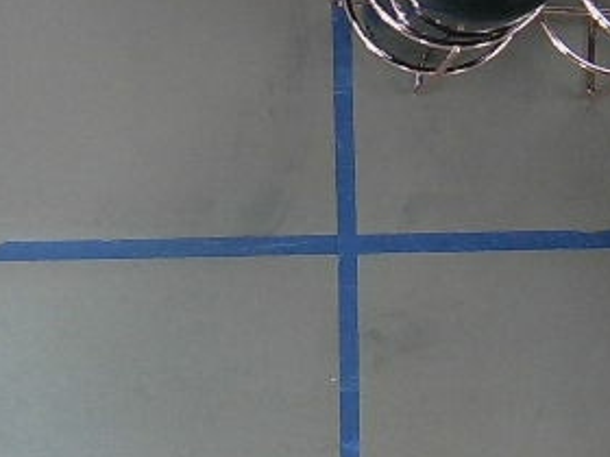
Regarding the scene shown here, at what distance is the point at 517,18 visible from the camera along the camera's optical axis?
367 millimetres

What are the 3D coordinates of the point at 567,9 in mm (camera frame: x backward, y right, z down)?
(-515, 132, -110)

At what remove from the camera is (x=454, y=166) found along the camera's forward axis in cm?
51.6

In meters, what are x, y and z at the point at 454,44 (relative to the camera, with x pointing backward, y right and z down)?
(-0.406, 0.059, -0.073)

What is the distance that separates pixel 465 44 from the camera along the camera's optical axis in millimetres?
406

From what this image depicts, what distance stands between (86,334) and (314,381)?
0.390ft

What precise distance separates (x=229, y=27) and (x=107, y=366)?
183 millimetres

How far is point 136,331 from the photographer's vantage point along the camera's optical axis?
0.51m

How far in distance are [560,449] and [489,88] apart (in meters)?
0.19

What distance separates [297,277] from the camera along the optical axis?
0.51 meters

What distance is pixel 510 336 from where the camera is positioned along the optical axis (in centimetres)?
51.4

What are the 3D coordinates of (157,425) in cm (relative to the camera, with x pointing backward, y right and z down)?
(-50.9, -7.5, 10.1)

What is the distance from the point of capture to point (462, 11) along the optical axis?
0.36m

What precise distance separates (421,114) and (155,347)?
0.590 feet

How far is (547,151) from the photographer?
0.52m

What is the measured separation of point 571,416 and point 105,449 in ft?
0.79

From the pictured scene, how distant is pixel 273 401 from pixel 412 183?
13.2 centimetres

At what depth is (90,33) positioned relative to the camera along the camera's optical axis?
514mm
